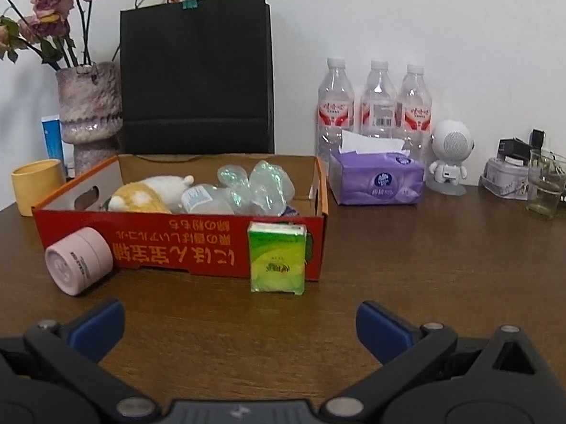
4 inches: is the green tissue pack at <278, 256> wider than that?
no
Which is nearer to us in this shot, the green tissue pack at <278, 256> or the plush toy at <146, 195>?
the green tissue pack
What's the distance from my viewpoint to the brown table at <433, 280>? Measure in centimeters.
about 33.4 centimeters
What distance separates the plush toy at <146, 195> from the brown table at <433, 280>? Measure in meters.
about 0.332 meters
